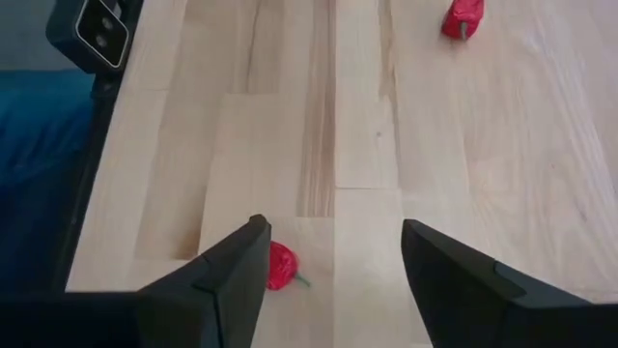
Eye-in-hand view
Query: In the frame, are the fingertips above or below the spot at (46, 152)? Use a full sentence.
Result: The fingertips appear below the spot at (46, 152) in the frame.
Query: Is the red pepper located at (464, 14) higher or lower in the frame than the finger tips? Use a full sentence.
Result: The red pepper located at (464, 14) is higher in the frame.
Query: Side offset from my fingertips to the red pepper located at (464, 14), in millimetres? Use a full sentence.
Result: The sideways correction needed to align the end effector with the red pepper located at (464, 14) is 106 millimetres to the right.
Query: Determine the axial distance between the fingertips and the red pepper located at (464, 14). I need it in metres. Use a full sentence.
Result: Depth-wise, along the approach, the red pepper located at (464, 14) lies in front of the fingers by 0.169 metres.
